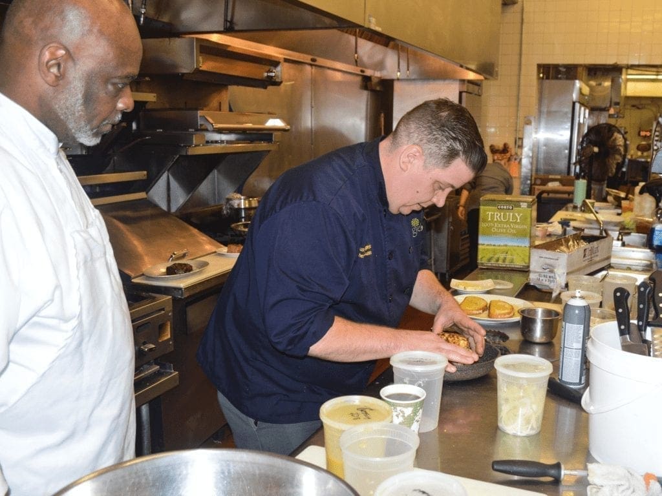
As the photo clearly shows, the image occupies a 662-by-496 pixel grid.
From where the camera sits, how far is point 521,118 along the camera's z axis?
27.2 feet

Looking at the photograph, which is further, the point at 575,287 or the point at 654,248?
the point at 654,248

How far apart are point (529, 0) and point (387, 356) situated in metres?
7.50

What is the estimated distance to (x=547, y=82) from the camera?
8.23m

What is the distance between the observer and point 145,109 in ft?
12.7

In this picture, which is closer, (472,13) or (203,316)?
(203,316)

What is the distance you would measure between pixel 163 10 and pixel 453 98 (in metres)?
4.10

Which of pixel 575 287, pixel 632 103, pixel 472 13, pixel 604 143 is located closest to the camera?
pixel 575 287

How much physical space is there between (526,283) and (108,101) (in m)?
2.14

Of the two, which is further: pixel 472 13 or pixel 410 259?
pixel 472 13

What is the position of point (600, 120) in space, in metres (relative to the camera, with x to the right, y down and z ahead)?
(3.66, -1.73, 9.09)

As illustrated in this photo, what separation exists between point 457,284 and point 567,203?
178 inches

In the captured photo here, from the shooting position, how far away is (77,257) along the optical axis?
1442mm

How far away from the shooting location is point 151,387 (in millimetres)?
2844

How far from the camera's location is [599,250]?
3.30 m

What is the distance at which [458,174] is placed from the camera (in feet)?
6.37

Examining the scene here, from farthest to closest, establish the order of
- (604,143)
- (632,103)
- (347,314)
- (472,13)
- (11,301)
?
(632,103)
(604,143)
(472,13)
(347,314)
(11,301)

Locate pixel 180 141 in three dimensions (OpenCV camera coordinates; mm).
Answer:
(-823, -586, 3672)

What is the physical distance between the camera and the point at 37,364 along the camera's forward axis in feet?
4.44

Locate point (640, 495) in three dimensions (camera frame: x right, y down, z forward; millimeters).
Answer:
(545, 437, 1181)

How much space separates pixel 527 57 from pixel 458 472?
7666 mm

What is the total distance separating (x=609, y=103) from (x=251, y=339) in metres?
8.18

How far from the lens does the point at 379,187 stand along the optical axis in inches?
78.5
